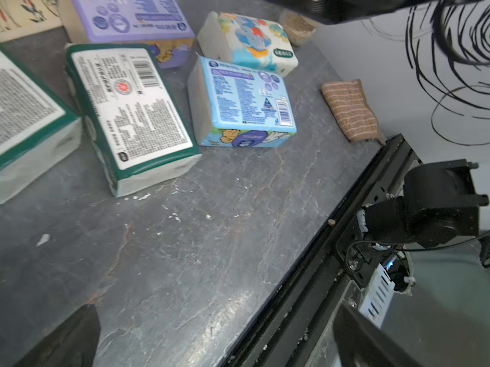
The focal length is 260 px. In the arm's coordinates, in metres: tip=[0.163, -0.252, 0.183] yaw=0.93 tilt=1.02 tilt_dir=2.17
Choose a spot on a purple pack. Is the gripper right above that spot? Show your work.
Purple pack: at (114, 7)
Going straight down, the gripper lands at: (129, 311)
Error right in the image ≈ -0.068 m
Error up in the image ≈ 0.286 m
Image right, in the arm's axes = (cos(yaw), sin(yaw)) = (cos(0.93), sin(0.93)) = (0.598, 0.802)
Image up, in the arm's axes = (-sin(yaw), cos(yaw)) = (-0.802, 0.598)
Move = error right * image right + error up * image up = -0.068 * (0.598, 0.802) + 0.286 * (-0.802, 0.598) = (-0.270, 0.116) m
New position = tip + move = (0.163, -0.252) + (-0.270, 0.116) = (-0.107, -0.136) m
Length of the move = sqrt((-0.270)^2 + 0.116^2) = 0.294 m
Lined up (within 0.02 m)? 0.294 >= 0.02, so no
